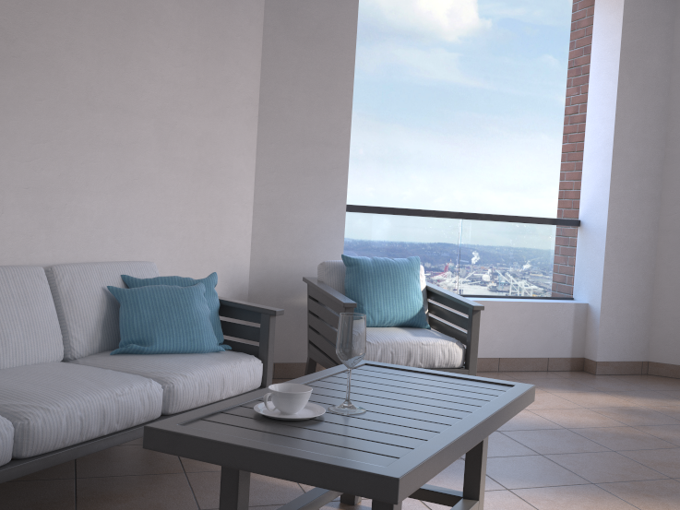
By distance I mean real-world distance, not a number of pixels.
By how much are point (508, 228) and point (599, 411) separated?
5.49 ft

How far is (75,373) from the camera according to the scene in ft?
9.72

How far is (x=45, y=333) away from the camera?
319 cm

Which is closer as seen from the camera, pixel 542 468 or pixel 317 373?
pixel 317 373

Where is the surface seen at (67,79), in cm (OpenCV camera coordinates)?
(-117, -76, 358)

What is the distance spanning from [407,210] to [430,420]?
3.35 metres

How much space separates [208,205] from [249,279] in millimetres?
625

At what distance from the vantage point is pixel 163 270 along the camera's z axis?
425 cm

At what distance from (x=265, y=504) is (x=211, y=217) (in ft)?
6.72

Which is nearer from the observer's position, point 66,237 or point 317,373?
point 317,373

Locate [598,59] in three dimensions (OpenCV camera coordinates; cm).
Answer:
(189, -143, 590)

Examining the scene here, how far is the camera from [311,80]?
5.00 m

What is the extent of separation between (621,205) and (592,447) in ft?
7.90

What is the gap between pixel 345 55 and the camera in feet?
16.6

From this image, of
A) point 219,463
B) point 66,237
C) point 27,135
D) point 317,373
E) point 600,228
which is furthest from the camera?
point 600,228

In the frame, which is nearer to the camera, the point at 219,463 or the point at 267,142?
the point at 219,463

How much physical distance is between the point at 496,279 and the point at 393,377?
10.2 ft

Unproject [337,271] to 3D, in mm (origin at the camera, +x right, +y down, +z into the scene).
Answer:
(-15, 97, 4769)

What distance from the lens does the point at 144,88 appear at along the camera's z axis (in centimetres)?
401

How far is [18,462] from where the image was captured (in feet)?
8.15

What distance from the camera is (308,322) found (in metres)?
4.79

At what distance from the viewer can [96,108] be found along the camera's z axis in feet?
12.3

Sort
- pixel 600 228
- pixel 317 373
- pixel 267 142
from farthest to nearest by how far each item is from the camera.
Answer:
1. pixel 600 228
2. pixel 267 142
3. pixel 317 373
